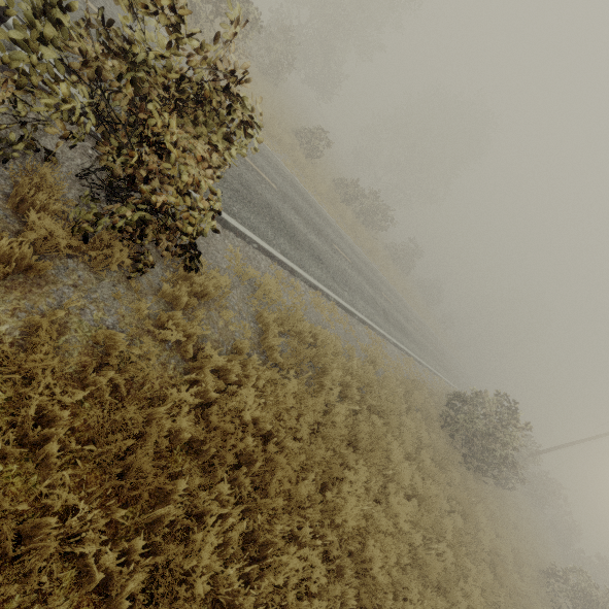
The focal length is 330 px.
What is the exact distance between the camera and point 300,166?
18.9 meters

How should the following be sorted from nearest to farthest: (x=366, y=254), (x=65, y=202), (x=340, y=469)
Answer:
(x=65, y=202) → (x=340, y=469) → (x=366, y=254)

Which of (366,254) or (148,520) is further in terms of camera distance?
(366,254)

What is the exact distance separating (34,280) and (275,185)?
361 inches

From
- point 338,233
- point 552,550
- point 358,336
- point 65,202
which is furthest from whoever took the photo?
point 552,550

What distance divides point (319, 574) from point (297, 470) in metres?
1.30

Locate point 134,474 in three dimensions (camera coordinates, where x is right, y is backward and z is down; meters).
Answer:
(-1.60, -3.13, 1.61)

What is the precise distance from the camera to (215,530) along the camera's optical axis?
10.7 feet

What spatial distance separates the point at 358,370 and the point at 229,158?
6.43m

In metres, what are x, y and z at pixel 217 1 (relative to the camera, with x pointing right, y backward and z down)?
(-3.30, -12.98, -11.64)

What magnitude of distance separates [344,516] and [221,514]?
83.7 inches

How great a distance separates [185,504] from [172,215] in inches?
125

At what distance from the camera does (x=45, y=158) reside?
165 inches

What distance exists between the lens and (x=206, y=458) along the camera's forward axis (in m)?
4.05

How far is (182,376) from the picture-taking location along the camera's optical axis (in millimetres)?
4511

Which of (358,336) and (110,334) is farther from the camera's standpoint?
(358,336)

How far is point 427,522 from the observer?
7.58 meters

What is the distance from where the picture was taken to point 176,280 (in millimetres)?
5204

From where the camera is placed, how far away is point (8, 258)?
3.18m

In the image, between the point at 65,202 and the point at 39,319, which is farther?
the point at 65,202

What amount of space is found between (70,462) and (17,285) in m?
1.76
